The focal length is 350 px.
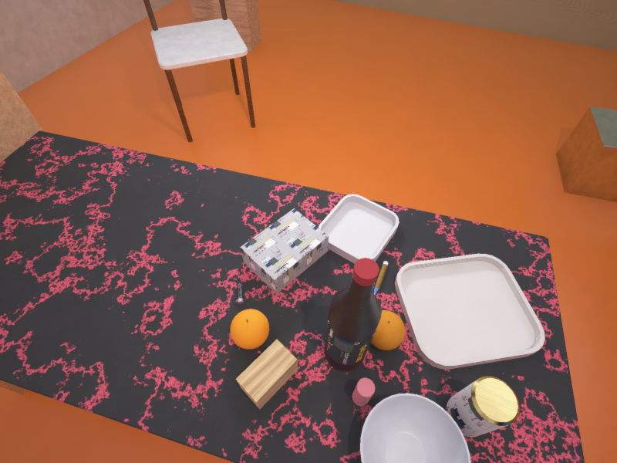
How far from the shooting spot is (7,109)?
37.62 inches

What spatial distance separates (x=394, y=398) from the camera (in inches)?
22.06

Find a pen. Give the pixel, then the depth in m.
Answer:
(380, 276), 0.746 m

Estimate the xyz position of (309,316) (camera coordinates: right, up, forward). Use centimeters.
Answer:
(0.2, -17.1, 70.2)

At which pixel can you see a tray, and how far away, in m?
[359,228], 0.834 m

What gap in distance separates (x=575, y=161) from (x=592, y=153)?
12.9cm

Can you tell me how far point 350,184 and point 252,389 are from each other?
4.578 feet

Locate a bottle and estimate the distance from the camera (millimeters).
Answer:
[353, 318], 476 millimeters

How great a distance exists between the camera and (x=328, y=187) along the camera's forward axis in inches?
71.62

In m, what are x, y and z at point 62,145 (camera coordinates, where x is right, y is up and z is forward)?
(-0.715, 0.250, 1.015)

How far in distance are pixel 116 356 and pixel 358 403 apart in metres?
0.452

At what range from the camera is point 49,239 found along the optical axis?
81.2 centimetres

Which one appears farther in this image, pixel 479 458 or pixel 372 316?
pixel 479 458

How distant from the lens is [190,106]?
2.249 metres

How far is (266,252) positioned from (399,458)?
42.7cm

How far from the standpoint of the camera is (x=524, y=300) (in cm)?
70.4

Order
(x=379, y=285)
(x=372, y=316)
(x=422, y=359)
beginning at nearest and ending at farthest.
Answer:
1. (x=372, y=316)
2. (x=422, y=359)
3. (x=379, y=285)

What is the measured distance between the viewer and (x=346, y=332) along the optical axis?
49.5 cm

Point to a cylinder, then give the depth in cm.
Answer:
(363,391), 55.2 cm

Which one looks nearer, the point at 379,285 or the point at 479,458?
the point at 479,458

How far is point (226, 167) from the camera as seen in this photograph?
1902 millimetres
